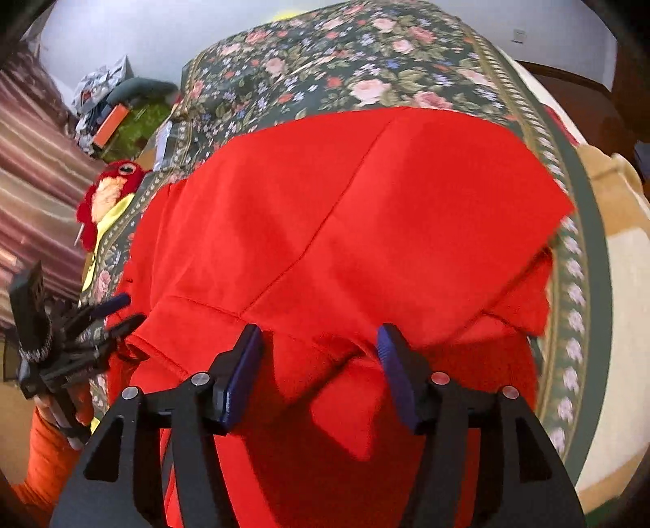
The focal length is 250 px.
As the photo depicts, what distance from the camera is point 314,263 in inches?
5.68

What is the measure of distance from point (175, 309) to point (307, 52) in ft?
1.580

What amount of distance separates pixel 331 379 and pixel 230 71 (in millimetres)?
600

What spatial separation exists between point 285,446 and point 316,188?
15.4 cm

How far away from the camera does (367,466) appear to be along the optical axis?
0.085 m

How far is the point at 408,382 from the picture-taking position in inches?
2.91

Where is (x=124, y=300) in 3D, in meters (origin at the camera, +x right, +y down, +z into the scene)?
(-0.233, 0.040, 0.234)

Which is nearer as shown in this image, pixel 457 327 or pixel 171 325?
pixel 457 327

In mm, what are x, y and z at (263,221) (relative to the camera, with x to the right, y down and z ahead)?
(-37, -31, 164)

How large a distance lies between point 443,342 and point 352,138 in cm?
14.4

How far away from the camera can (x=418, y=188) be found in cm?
12.8

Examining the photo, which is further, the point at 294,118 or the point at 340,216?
the point at 294,118

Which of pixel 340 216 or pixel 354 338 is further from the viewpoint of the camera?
pixel 340 216

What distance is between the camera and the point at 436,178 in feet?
0.413

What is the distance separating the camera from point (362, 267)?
132 mm

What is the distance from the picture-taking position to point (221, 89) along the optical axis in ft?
1.342

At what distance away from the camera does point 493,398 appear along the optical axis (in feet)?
0.203

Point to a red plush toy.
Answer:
(109,182)
